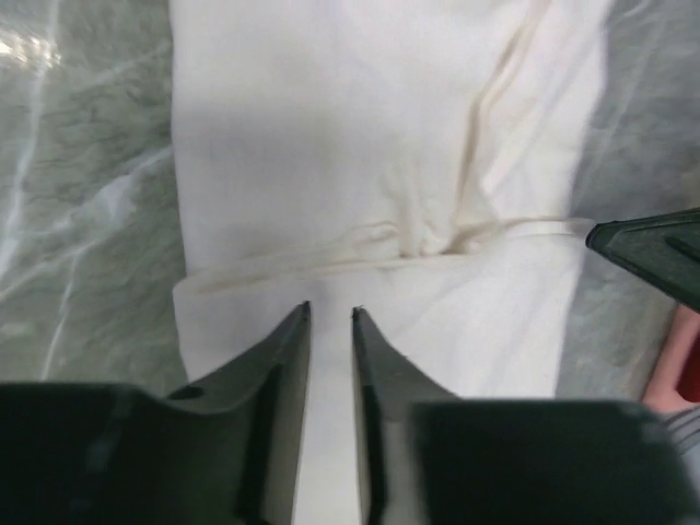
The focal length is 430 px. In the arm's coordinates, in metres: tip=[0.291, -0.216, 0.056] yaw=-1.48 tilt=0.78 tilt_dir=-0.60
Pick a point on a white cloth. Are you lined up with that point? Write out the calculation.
White cloth: at (377, 152)
Where the gripper would land if lowered straight down: (283, 281)
Offset right in the picture ≈ 0.046 m
Offset up in the picture ≈ 0.052 m
Picture right, in the arm's axes = (cos(yaw), sin(yaw)) = (cos(-1.48), sin(-1.48)) = (0.091, -0.996)
Picture up, in the arm's axes = (-sin(yaw), cos(yaw)) = (0.996, 0.091)
Move = offset right · picture right + offset up · picture up = 0.046 · (0.091, -0.996) + 0.052 · (0.996, 0.091) = (0.056, -0.041) m
New position = tip + move = (0.291, -0.216) + (0.056, -0.041) = (0.347, -0.257) m
Distance to move = √(0.056² + (-0.041)²) = 0.069 m
Lined up (within 0.02 m)? 0.069 ≥ 0.02, so no
